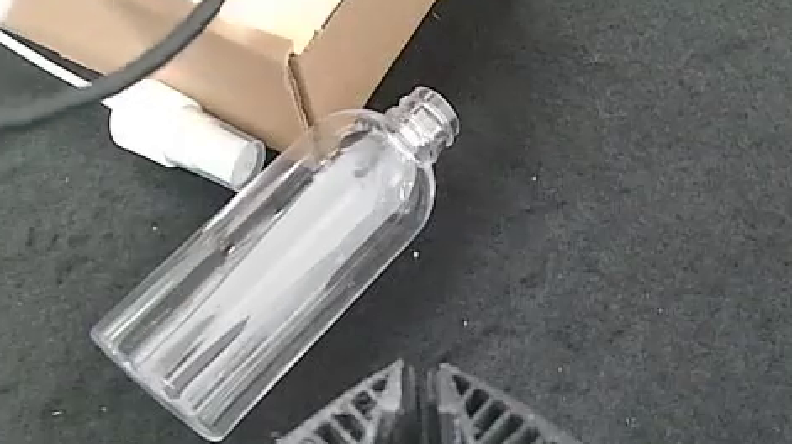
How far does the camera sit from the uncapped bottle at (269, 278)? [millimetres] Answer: 178 millimetres
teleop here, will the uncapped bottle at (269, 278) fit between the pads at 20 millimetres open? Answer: No
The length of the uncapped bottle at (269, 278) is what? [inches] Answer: 4.0 inches
